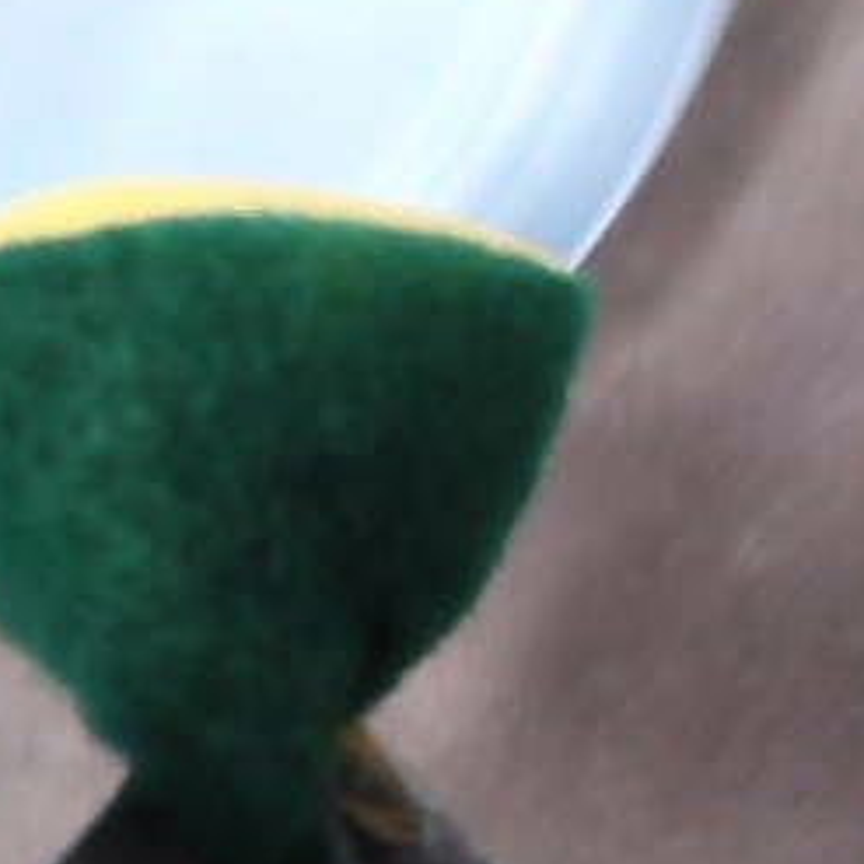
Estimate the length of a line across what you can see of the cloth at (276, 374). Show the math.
Physical span ≈ 4.3 cm
Edges: (2, 632), (441, 221)
Span in the image = √((441 − 2)² + (632 − 221)²) = 601 px
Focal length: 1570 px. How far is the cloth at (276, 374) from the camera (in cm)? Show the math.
Depth = focal length × physical span ÷ span in the image = 1570 × 4.3 ÷ 601 = 11.2 cm
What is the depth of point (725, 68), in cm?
28.9
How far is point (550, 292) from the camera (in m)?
0.12
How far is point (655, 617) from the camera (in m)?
0.26
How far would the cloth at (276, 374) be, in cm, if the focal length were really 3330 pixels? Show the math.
Depth = focal length × physical span ÷ span in the image = 3330 × 4.3 ÷ 601 = 23.8 cm
